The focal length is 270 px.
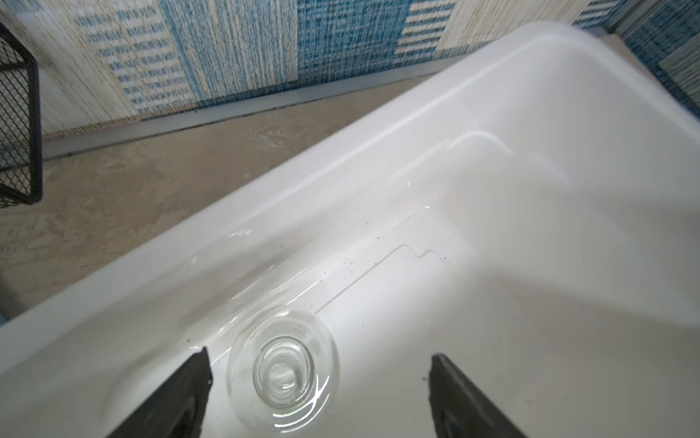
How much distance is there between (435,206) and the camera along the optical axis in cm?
30.2

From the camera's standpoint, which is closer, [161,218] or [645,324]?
[645,324]

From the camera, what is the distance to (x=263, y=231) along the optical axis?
11.2cm

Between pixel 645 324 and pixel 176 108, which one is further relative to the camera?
pixel 176 108

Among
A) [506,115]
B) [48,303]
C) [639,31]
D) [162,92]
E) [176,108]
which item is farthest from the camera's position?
[639,31]

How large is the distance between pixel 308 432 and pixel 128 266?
204mm

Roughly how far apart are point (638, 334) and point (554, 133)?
0.140 metres

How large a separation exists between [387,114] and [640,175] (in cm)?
15.4

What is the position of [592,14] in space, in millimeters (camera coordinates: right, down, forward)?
(388, -309, 486)

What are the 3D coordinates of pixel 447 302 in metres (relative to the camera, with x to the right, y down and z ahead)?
(0.091, 0.074, 0.276)

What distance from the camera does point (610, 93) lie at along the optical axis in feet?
0.534

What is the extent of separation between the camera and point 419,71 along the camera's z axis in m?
0.398

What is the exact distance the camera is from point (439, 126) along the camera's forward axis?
156mm

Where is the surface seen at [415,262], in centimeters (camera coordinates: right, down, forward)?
(6.3, 4.0, 28.4)

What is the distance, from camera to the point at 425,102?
0.129 meters

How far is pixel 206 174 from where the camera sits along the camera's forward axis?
0.277 m

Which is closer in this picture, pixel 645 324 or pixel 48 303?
pixel 48 303

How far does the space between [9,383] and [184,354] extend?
0.116 meters

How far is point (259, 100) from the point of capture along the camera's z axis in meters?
0.330

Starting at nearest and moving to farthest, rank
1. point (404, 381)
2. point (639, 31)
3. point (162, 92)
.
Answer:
1. point (404, 381)
2. point (162, 92)
3. point (639, 31)

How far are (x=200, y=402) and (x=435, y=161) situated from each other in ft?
0.612

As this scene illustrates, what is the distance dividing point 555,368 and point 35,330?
1.180 feet

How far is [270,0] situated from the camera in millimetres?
260
